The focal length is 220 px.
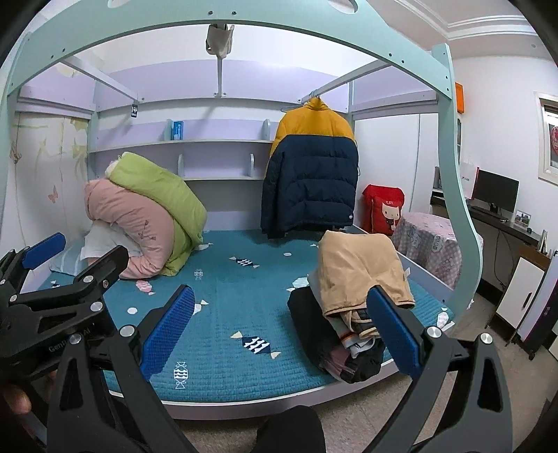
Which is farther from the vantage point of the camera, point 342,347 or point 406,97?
point 406,97

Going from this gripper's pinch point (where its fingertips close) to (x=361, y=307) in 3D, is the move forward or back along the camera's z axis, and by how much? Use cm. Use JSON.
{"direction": "forward", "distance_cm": 30.2}

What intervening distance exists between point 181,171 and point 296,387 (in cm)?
124.4

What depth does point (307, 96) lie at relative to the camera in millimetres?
1177

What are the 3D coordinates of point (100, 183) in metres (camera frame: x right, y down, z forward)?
(-0.845, -0.207, 0.741)

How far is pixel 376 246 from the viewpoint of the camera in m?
0.561

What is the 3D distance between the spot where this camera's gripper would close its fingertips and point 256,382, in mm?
503

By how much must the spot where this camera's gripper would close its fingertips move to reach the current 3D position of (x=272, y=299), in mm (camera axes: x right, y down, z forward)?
(-28, 252, 693)

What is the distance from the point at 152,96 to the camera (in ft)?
3.389

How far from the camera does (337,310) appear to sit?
43.5 centimetres

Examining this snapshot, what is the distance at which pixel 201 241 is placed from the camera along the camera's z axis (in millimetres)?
1089

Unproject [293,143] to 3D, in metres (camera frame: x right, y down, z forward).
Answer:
(0.077, -0.447, 1.082)

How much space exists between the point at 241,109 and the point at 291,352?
1392 mm

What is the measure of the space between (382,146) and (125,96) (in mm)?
2080

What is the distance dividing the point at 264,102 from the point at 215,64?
447 mm

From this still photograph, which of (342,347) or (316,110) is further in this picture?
(316,110)

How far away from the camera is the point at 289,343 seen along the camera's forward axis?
0.604 meters

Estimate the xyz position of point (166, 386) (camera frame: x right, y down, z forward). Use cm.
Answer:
(-29.6, 42.0, 38.9)

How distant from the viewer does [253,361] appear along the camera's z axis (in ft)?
1.726

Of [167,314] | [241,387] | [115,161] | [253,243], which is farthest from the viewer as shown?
[253,243]

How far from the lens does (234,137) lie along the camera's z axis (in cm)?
130.4

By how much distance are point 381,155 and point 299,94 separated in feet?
2.939

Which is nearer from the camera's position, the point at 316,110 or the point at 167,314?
the point at 167,314

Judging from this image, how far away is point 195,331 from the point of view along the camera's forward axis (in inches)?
24.12

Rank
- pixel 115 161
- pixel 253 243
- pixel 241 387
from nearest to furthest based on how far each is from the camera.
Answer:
1. pixel 241 387
2. pixel 115 161
3. pixel 253 243

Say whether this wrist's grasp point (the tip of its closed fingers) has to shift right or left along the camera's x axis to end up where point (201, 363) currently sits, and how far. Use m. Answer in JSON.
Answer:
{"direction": "left", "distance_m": 0.223}

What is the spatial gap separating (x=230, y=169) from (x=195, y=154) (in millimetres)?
252
